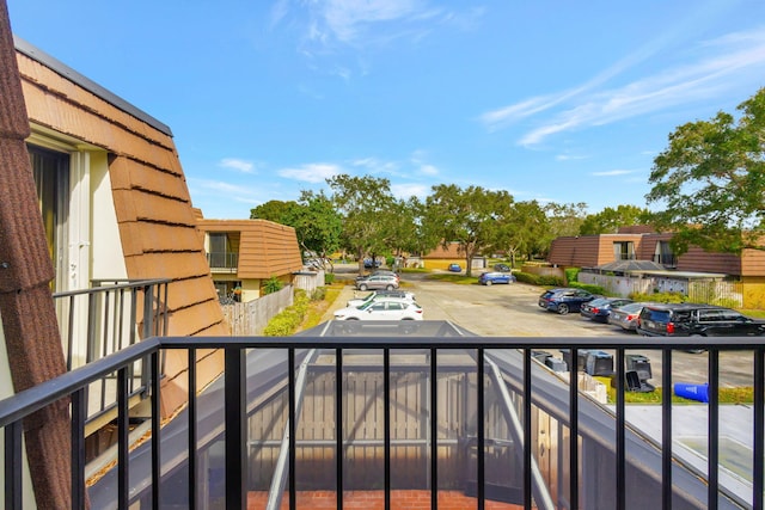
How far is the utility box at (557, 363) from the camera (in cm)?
393.6
